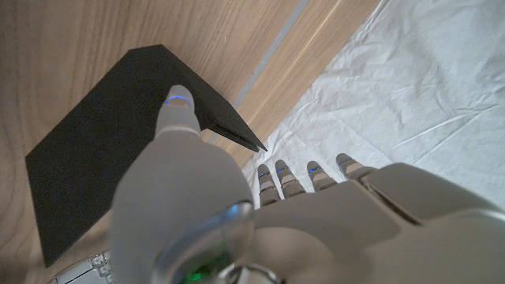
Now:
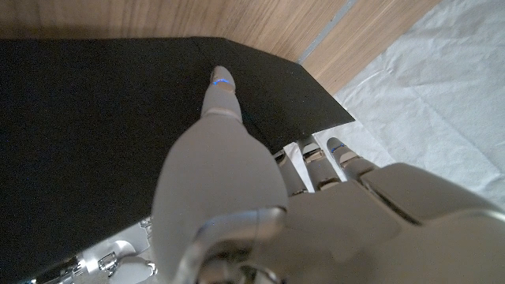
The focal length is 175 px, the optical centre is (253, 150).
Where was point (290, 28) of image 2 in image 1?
[221, 82]
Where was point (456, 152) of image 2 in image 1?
[370, 157]
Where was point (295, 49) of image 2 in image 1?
[231, 93]
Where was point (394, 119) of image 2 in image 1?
[326, 137]
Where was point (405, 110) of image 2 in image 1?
[332, 130]
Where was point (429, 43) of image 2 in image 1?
[338, 80]
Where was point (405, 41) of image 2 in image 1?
[323, 79]
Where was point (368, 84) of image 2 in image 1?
[304, 111]
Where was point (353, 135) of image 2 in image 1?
[300, 153]
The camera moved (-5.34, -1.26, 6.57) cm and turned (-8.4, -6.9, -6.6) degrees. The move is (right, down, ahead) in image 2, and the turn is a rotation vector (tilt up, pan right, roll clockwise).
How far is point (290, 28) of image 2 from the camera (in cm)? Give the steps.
Same point in image 1: (221, 82)
Lens distortion: small, but non-square pixels can throw off triangulation
Depth: about 22.6 cm
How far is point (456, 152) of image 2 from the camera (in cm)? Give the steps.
Same point in image 1: (370, 157)
Lens distortion: small
Without the rotation = (370, 157) rotated by (8.4, 6.9, 6.6) degrees = (403, 147)
Shift in x = 403 - 456 = -53 px
Pixels from centre = 403 - 253 = 150 px
Depth = (focal length * move right - pixels from centre * move ahead) / shift = (175 * (-5.34) - 150 * 6.57) / (-53) = (-934.5 - 985.5) / (-53) = -1920 / (-53) = 36.2 cm
